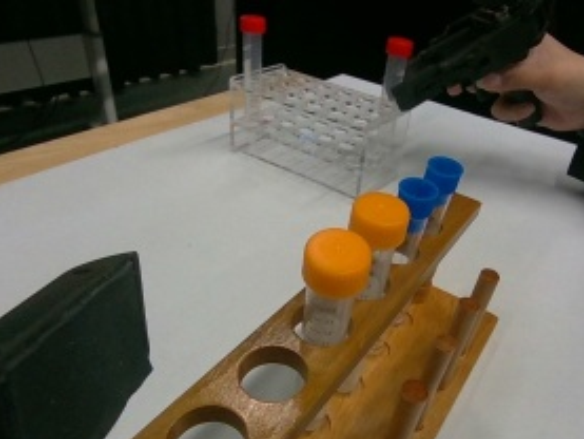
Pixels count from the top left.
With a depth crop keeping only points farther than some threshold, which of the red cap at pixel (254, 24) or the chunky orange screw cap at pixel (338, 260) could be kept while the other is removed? the red cap
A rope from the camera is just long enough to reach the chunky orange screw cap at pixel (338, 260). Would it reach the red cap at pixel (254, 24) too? no
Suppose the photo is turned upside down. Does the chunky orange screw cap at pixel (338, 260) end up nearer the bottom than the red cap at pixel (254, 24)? no
